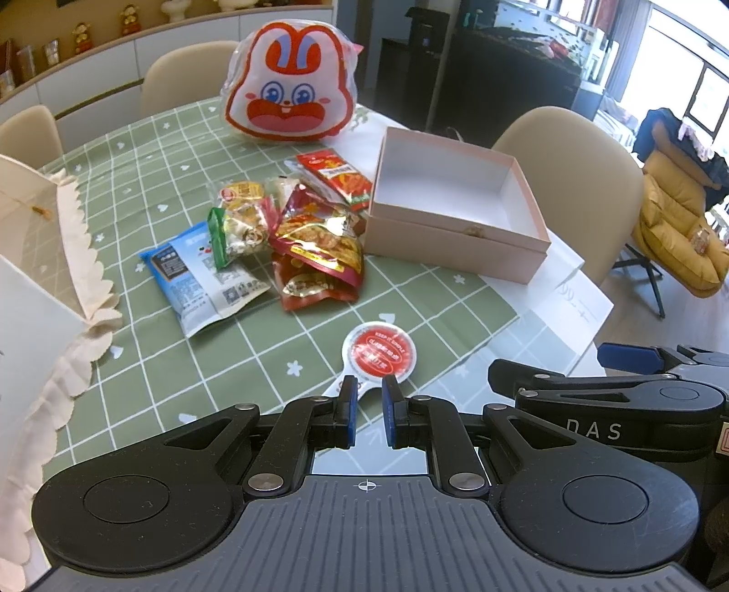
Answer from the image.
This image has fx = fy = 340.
I'd like the distance from the camera to the surface at (266, 49). Measure in centimetres.
38.8
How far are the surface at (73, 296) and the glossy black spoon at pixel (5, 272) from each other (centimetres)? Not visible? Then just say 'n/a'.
n/a
What distance is the red packet at pixel (337, 176) from the camera at (centimetres)? Not visible? Then just say 'n/a'.
44.1
Judging from the image, how far is the surface at (287, 131) from the green checked cloth at pixel (130, 287) (centimetres)? Not visible? Then just say 'n/a'.
33.9
Is distance camera to the pink box at pixel (456, 237) smaller than 20 cm? (Y/N)
Not visible? Then just say 'n/a'.
N
